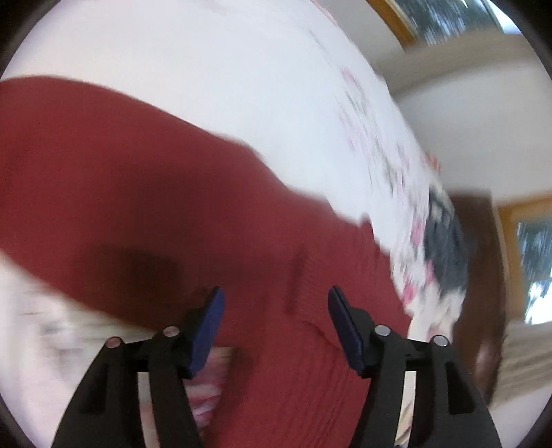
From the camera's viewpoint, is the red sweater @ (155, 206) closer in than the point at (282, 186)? yes
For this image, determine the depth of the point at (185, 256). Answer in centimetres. 13.9
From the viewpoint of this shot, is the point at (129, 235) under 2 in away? no
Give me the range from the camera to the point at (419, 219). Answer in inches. 27.3
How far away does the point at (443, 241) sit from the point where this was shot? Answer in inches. 26.7
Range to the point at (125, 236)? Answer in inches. 4.4
